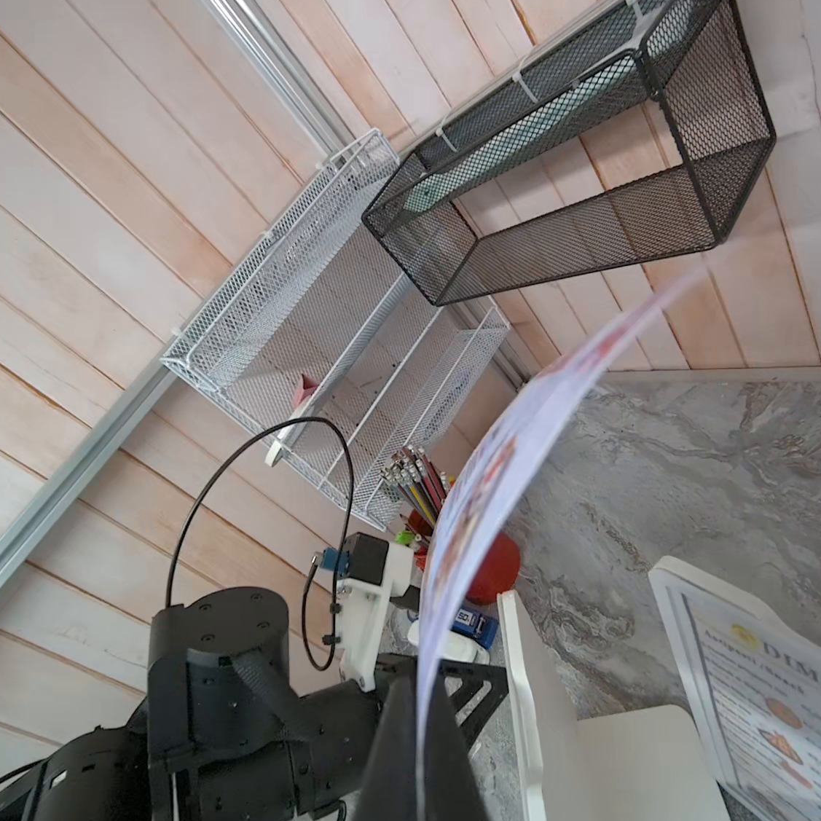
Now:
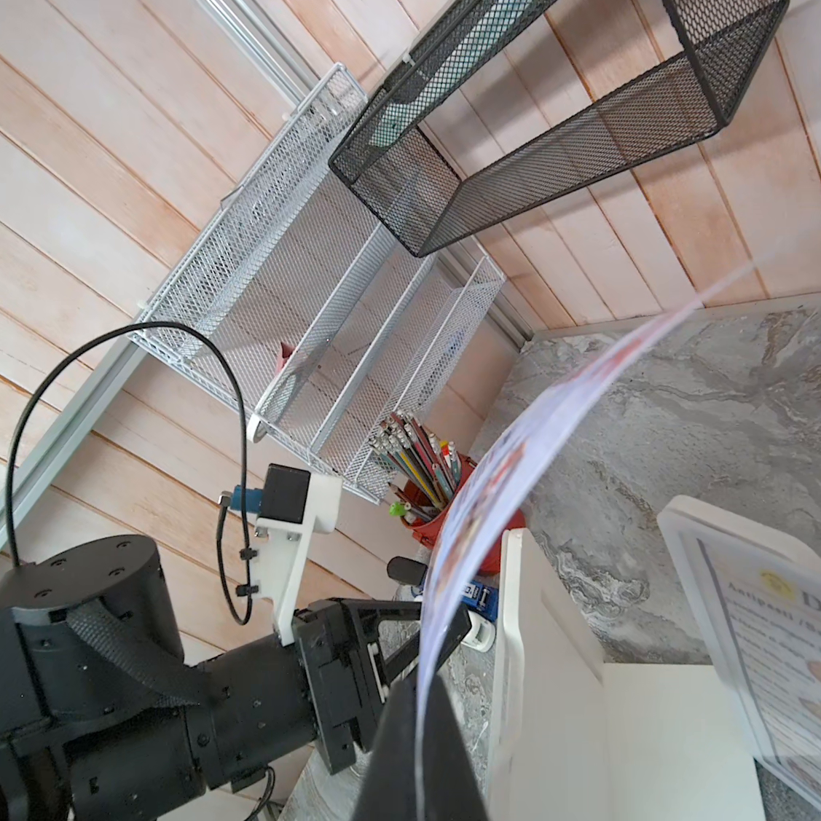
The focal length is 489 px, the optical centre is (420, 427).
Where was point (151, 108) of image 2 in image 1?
[194, 148]
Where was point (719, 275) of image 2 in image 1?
[704, 343]
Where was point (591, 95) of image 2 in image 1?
[602, 182]
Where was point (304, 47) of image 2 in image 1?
[339, 104]
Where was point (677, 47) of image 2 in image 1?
[678, 157]
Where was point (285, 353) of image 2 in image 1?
[307, 385]
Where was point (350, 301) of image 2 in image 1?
[368, 339]
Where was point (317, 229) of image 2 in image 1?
[338, 268]
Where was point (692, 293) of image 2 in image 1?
[679, 354]
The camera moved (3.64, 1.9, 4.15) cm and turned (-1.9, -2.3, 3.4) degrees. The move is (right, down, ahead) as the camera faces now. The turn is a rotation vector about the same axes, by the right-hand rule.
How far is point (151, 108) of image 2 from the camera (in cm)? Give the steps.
Same point in image 1: (194, 148)
Lens distortion: small, but non-square pixels can throw off triangulation
Estimated depth ~ 55.9 cm
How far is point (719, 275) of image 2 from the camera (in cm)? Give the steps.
Same point in image 1: (704, 343)
Lens distortion: small, but non-square pixels can throw off triangulation
Estimated depth ~ 53.9 cm
